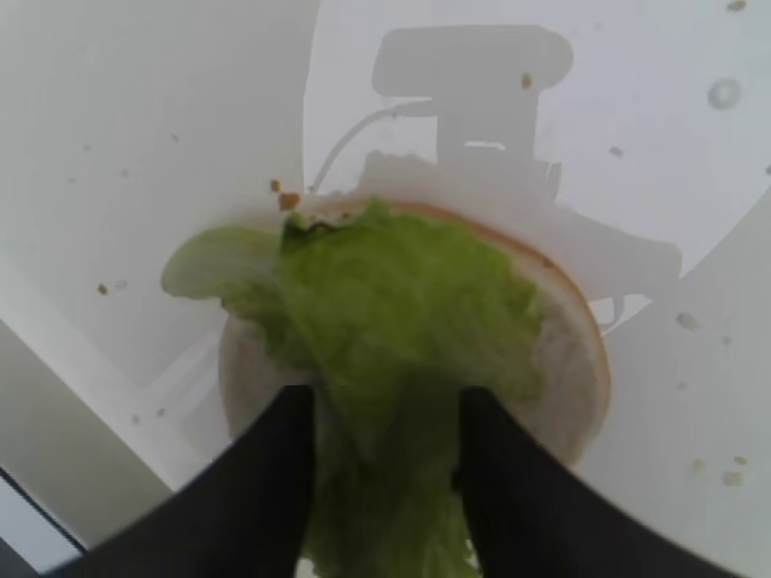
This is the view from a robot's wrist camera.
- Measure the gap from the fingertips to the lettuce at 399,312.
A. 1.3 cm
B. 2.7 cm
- B. 2.7 cm
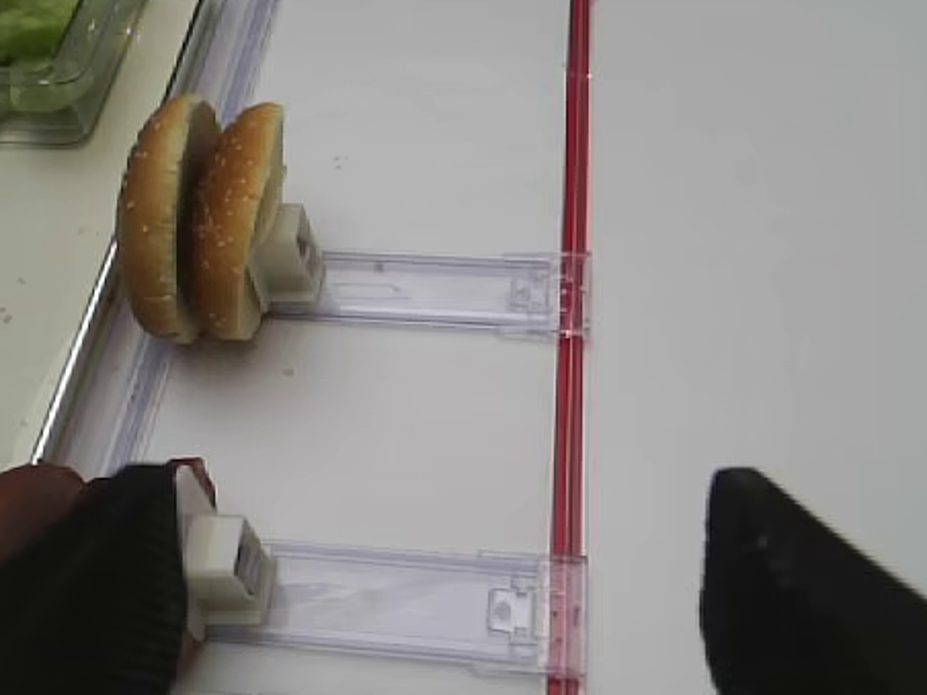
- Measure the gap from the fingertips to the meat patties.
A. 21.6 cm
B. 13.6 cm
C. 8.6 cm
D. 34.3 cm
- A. 21.6 cm
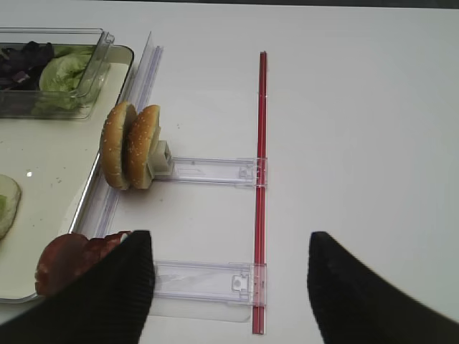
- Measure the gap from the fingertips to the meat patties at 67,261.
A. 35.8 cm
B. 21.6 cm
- B. 21.6 cm
